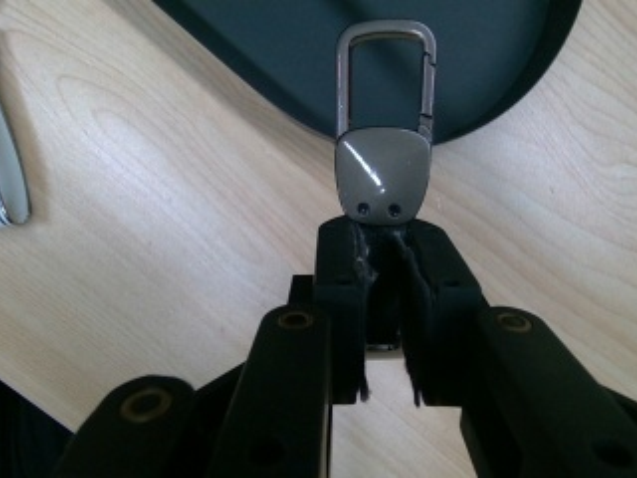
How far are the surface at [142, 367] and the surface at [550, 287] from each other? (in cm) Format: JSON
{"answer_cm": 21.3}

How far are the surface at [411, 393] and the surface at [219, 62] from each other? (in cm) Format: JSON
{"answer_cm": 18.9}

Relative to the camera, is the surface at [550, 287] nearer than the surface at [468, 325]? Format: JSON
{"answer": false}

How far away does the surface at [355, 216] sit from the point where this was shot? (in cm) Format: JSON
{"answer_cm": 10.5}

Find the depth of the surface at [142, 367]. (in cm) Format: JSON
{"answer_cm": 22.5}

